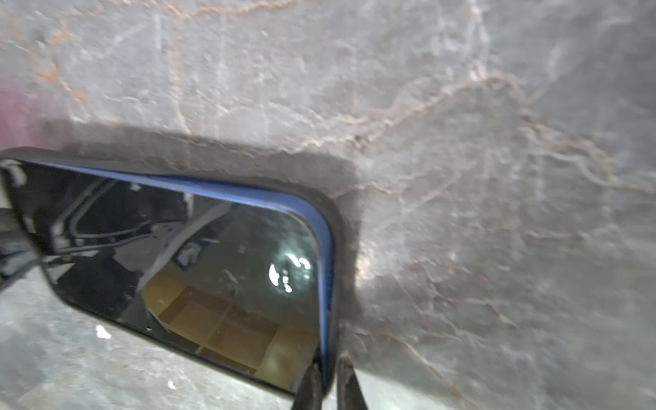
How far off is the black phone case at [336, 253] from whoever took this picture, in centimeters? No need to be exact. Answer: 9 centimeters
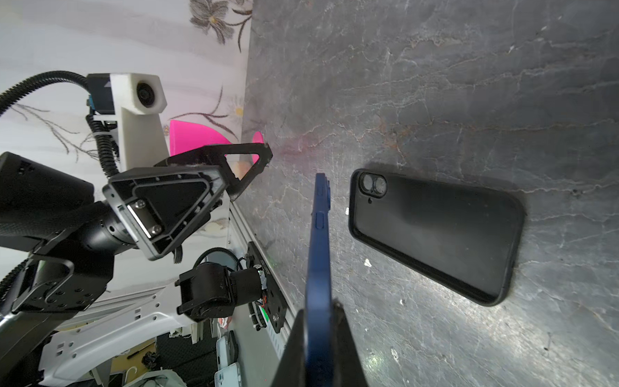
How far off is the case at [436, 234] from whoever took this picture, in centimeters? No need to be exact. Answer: 19 centimeters
